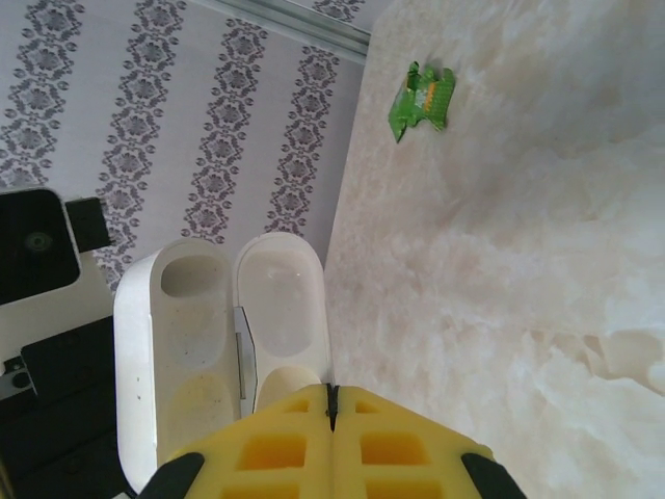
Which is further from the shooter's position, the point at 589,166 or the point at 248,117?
the point at 248,117

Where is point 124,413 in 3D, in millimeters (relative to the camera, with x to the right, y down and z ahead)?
(-46, 35, 90)

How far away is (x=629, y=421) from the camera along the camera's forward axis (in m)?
0.190

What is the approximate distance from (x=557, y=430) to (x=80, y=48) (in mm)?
761

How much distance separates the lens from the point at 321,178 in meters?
0.742

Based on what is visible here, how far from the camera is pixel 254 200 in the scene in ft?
2.320

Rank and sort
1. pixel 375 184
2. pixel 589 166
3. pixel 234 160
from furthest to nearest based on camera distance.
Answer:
pixel 234 160
pixel 375 184
pixel 589 166

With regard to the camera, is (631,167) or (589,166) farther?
(589,166)

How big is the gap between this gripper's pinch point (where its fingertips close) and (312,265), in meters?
0.033

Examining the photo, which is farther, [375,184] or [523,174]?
[375,184]

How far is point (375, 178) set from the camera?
0.551 meters

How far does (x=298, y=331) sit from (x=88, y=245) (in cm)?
12.9

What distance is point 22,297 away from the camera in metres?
0.155

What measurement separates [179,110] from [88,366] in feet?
1.944

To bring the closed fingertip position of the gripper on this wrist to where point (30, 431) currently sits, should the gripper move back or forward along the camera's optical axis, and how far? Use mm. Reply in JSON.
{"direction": "forward", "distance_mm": 54}

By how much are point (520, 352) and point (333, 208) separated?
52.7cm

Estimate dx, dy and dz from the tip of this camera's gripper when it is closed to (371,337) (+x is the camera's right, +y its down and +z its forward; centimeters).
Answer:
(4.3, 6.0, 37.3)

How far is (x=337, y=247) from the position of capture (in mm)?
648

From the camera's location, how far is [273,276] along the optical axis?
0.100m

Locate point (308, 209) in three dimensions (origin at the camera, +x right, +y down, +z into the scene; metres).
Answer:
(-0.044, -0.080, 0.737)

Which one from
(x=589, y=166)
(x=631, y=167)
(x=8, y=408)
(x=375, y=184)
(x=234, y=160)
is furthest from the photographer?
(x=234, y=160)

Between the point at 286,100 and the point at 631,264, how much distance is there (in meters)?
0.626

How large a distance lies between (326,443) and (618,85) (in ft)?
0.861

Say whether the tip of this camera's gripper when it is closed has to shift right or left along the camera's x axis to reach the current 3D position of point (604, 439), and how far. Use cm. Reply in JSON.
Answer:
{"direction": "right", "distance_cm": 13.3}

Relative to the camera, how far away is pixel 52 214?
6.22 inches

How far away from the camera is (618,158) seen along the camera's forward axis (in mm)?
220

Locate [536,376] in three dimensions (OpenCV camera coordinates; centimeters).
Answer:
(12.2, 7.4, 24.3)
